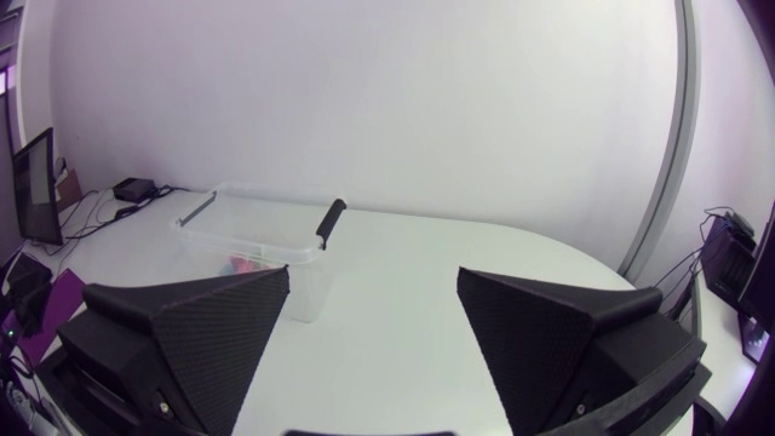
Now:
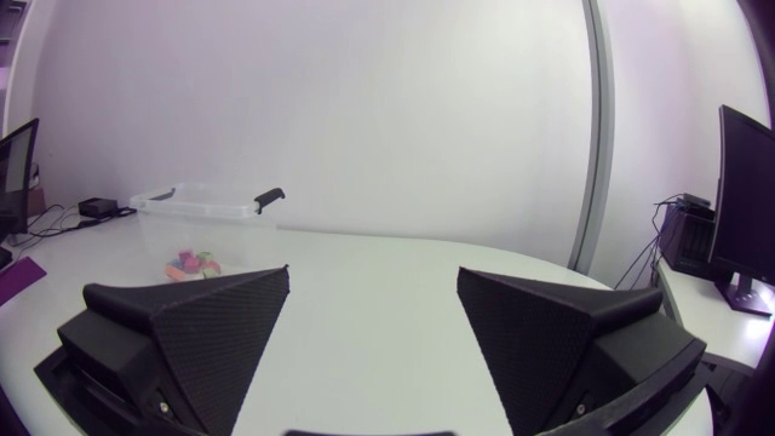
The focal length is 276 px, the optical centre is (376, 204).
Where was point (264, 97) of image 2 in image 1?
[307, 68]
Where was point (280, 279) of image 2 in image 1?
on the gripper
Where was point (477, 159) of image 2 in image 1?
[547, 143]
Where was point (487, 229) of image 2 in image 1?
[547, 214]
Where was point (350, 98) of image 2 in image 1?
[410, 69]
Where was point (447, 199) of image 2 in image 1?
[512, 183]
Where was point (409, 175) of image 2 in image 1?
[475, 156]
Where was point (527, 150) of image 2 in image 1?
[598, 138]
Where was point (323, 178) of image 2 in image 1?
[381, 157]
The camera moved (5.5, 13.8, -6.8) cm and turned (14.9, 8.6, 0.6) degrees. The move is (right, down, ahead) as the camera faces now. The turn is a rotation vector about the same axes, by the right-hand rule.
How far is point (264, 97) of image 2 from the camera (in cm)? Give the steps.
Match in image 1: (307, 68)
Lens distortion: too large to triangulate
Depth by eye ≈ 70.7 cm
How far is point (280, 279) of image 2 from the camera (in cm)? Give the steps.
Match in image 1: it moves with the camera, so can't triangulate
Depth by eye ≈ 9.3 cm
